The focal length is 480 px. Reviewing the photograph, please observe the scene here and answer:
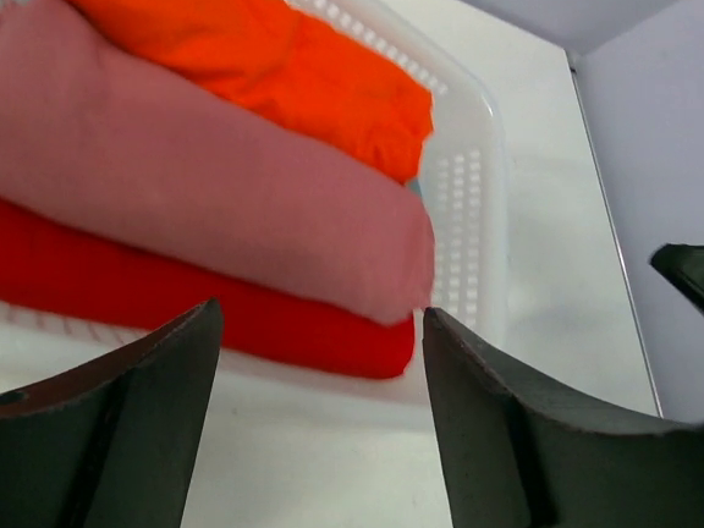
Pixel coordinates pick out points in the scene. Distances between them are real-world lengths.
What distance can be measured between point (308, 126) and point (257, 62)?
1.78 inches

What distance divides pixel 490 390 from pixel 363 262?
0.190 metres

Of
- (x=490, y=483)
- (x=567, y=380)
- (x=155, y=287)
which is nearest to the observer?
(x=490, y=483)

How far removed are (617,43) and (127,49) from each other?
79.0 cm

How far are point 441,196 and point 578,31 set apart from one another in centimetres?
51.3

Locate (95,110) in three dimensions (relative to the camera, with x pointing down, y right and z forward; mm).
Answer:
(-65, -108, 197)

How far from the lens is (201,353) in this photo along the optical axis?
129 mm

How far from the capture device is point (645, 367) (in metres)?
0.674

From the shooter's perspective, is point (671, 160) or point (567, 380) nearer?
point (567, 380)

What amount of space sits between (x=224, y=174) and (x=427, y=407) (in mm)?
166

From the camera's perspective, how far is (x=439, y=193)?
0.390 m

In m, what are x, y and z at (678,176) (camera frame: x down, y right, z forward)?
(-0.128, 0.478, 0.702)

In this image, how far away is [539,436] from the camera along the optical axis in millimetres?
65

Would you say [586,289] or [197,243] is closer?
[197,243]

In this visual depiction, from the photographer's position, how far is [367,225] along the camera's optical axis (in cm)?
27.7

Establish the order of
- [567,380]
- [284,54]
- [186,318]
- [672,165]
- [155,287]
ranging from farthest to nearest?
[672,165], [567,380], [284,54], [155,287], [186,318]

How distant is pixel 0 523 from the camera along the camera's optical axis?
59 millimetres

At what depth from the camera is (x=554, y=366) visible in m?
0.537

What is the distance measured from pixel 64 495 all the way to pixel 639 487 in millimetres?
74

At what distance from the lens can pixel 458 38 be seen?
1.856 ft

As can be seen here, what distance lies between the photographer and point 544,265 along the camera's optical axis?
56.9 cm

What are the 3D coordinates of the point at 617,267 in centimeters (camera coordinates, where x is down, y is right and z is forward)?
(0.4, 37.9, 68.7)

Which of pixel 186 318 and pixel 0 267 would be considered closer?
pixel 186 318
